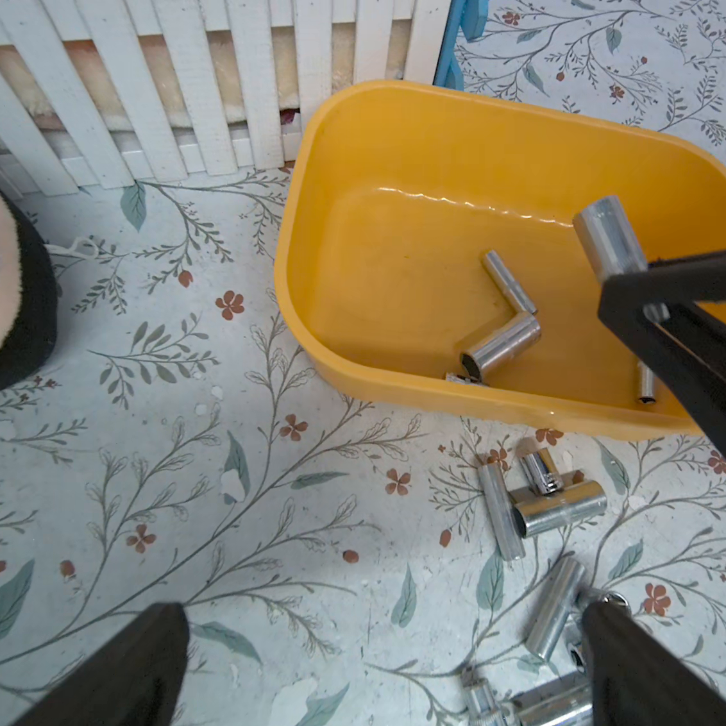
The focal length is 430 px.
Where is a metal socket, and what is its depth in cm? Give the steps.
Position in the image: (519, 332)
Edges: (466, 370), (537, 320)
Size in the image = √((537 - 466)² + (370 - 320)²) = 87 px
Real size ≈ 5.1 cm
Distance from the camera = focal length × real size / size in the image = 430 × 5.1 / 87 = 25.2 cm
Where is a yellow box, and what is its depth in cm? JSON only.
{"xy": [433, 174], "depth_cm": 27.3}
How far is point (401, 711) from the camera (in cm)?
19.7
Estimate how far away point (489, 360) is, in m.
0.24
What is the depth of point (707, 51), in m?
0.37
